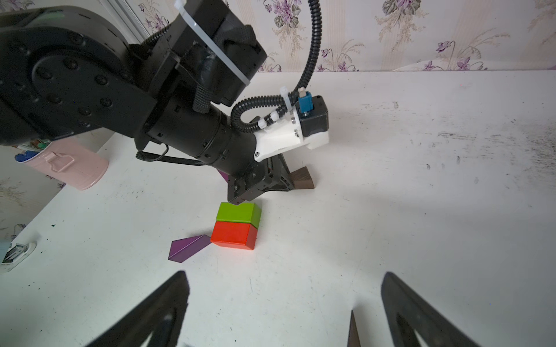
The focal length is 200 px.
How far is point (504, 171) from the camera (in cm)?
25.7
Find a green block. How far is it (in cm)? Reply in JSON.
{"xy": [246, 212], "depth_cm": 29.5}
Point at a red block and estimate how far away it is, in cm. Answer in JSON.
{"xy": [234, 235], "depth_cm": 28.1}
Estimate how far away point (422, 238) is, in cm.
24.2
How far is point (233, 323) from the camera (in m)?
0.250
